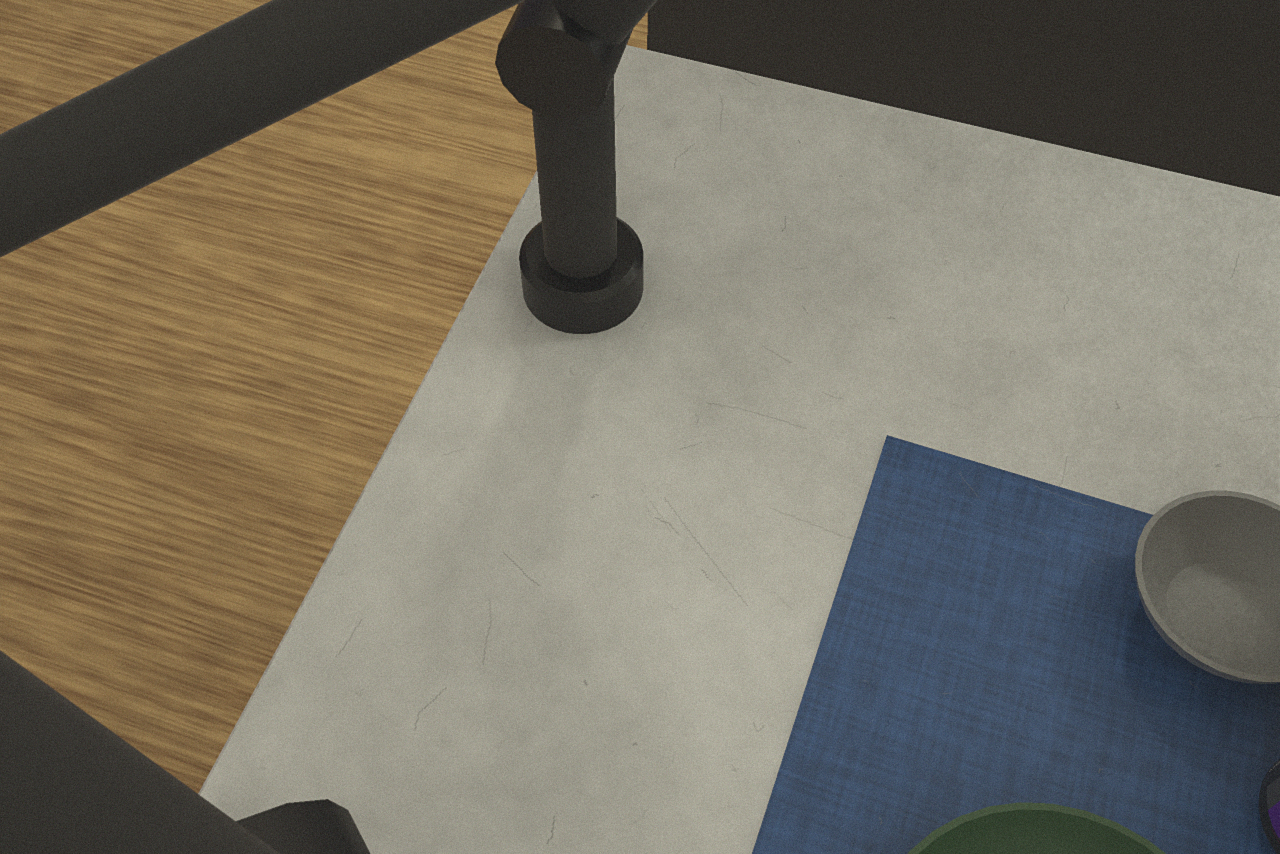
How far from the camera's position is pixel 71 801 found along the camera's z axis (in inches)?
8.96

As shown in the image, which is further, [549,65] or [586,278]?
[586,278]

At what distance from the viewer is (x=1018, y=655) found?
0.62 meters

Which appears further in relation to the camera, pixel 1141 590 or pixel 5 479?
pixel 5 479

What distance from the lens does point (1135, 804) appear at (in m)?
0.58

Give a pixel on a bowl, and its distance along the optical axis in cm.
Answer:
(1215,582), 64.2 cm

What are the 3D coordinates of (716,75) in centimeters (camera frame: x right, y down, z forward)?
(5.0, -22.8, 85.3)

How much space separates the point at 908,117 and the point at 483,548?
15.63 inches

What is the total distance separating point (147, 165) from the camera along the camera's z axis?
0.50m

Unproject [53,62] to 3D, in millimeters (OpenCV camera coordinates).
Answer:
(-835, -519, 1872)

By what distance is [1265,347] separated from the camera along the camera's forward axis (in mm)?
730

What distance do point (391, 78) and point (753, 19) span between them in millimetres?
1009

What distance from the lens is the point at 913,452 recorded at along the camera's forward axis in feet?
2.26

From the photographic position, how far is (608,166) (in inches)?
25.79

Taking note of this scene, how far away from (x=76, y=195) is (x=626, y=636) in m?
0.31

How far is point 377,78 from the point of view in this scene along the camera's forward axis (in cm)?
185.4

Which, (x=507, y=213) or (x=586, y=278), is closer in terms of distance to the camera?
(x=586, y=278)

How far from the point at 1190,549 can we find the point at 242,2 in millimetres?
1703
